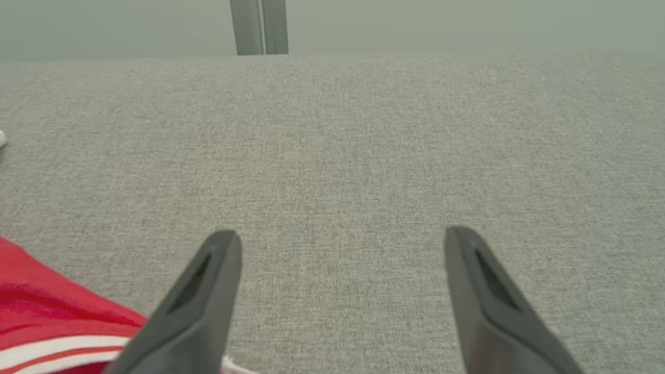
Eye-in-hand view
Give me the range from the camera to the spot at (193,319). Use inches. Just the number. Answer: 3.2
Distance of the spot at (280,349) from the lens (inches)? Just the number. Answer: 7.5
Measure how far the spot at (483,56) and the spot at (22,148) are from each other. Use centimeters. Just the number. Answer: 34.7
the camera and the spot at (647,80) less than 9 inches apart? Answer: no
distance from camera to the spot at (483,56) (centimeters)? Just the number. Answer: 43.4
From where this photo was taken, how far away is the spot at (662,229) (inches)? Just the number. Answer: 9.7
